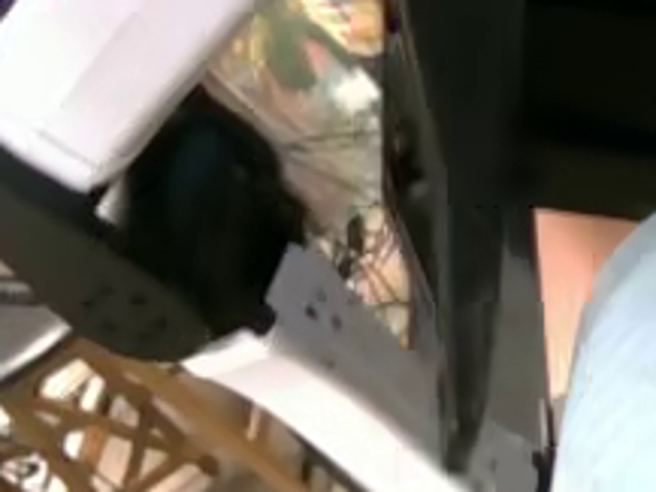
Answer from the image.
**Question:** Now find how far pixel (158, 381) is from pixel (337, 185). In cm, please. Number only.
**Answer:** 74.0

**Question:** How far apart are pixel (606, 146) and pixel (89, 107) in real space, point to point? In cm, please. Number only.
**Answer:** 20.1

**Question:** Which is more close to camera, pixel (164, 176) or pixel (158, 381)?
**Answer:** pixel (164, 176)

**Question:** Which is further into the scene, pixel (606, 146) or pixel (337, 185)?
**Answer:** pixel (337, 185)

